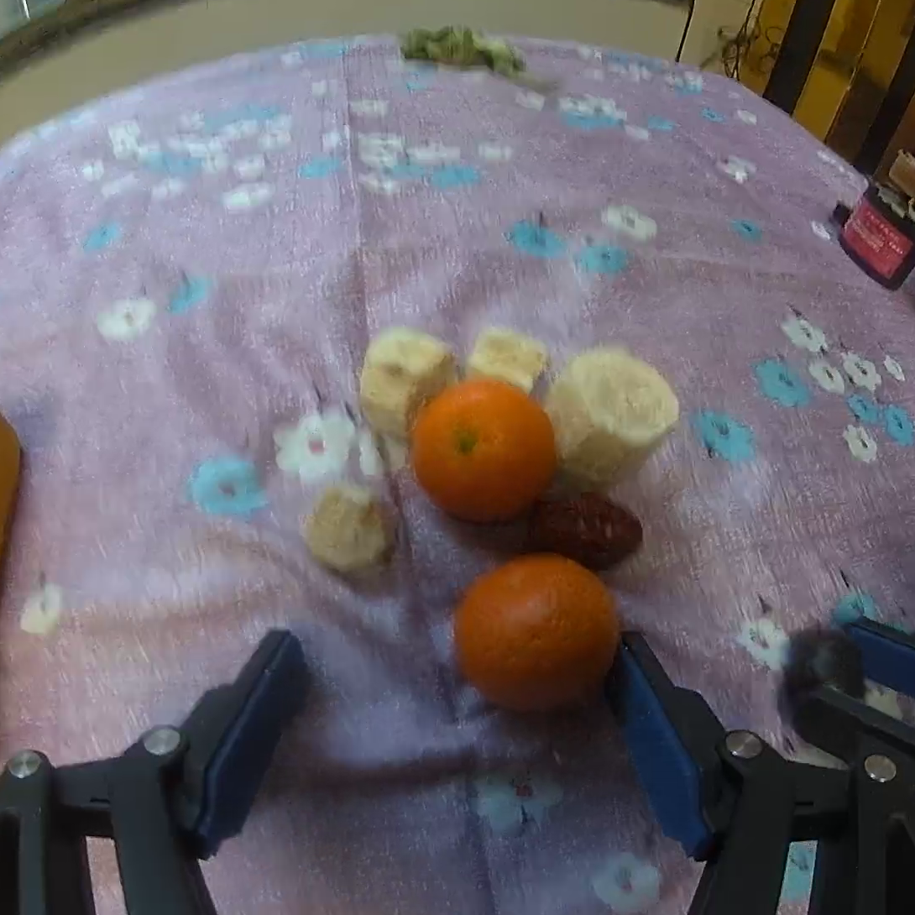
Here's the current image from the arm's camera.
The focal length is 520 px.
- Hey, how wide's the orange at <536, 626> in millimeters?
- about 34 millimetres
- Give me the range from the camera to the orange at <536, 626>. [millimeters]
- about 96 millimetres
